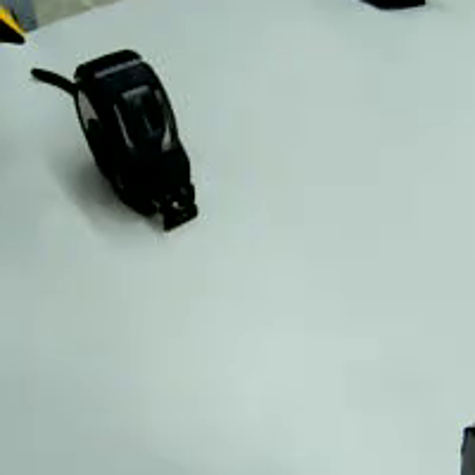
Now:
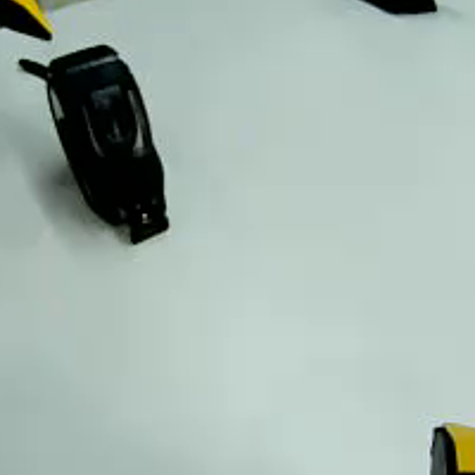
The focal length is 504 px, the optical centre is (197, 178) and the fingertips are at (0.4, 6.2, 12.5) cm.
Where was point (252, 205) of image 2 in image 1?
[272, 192]
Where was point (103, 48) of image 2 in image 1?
[127, 53]
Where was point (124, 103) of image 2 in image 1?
[153, 101]
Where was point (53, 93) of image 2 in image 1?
[82, 97]
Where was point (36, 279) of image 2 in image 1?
[69, 272]
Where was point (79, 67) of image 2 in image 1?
[107, 71]
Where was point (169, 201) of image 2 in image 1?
[197, 190]
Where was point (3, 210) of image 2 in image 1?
[35, 207]
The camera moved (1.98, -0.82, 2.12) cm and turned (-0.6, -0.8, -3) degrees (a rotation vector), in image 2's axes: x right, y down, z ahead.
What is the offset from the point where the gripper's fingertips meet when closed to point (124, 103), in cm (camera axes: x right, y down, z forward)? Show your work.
In image 1: (153, 101)
Lens distortion: small
Corrected for the turn = (153, 101) rotated by (0.6, 0.8, 3) degrees = (164, 94)
Shift in x = 164 - 124 = 40 px
Pixels from centre = 164 - 197 = -33 px
Depth = (focal length * move right - pixels from centre * move ahead) / shift = (504 * 1.98 - (-33) * 2.12) / 40 = (997.92 - (-69.96)) / 40 = 1067.88 / 40 = 26.7 cm
Right of the camera = (x - centre x) * depth / focal length = (124 - 197) * 26.7 / 504 = -3.9 cm
Down from the camera = (y - centre y) * depth / focal length = (103 - 178) * 26.7 / 504 = -4.0 cm
Offset = (right, down, depth) - fingertips = (-3.9, -4.0, 26.7) - (0.4, 6.2, 12.5) = (-4.3, -10.2, 14.2) cm
Between the fingers? no
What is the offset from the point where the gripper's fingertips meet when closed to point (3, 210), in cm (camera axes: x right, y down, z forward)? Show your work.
In image 1: (35, 207)
Lens distortion: too large to triangulate
Depth ~ 30.3 cm
Right of the camera ~ -12.3 cm
Down from the camera ~ 2.0 cm
Offset = (right, down, depth) - fingertips = (-12.3, 2.0, 30.3) - (0.4, 6.2, 12.5) = (-12.7, -4.2, 17.8) cm
Between the fingers? no
